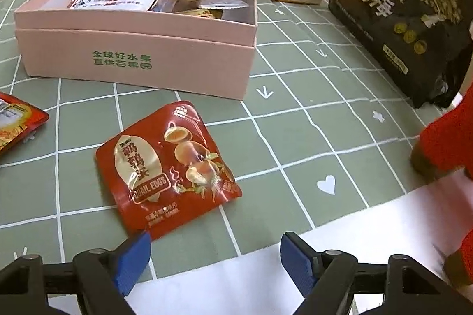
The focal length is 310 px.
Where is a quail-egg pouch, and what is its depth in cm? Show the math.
Location: (168, 166)
Edges: (112, 197), (216, 144)
Size in the image = sqrt((216 - 112)**2 + (197 - 144)**2) = 117 px
Actual size ~ 7.0 cm
Distance = focal length * actual size / size in the image = 310 * 7.0 / 117 = 18.5 cm
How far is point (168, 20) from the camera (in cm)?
19.1
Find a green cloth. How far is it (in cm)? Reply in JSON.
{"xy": [293, 133], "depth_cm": 22.2}
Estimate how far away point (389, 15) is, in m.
0.283
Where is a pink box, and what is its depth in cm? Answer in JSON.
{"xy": [137, 51], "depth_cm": 21.1}
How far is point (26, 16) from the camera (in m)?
0.188
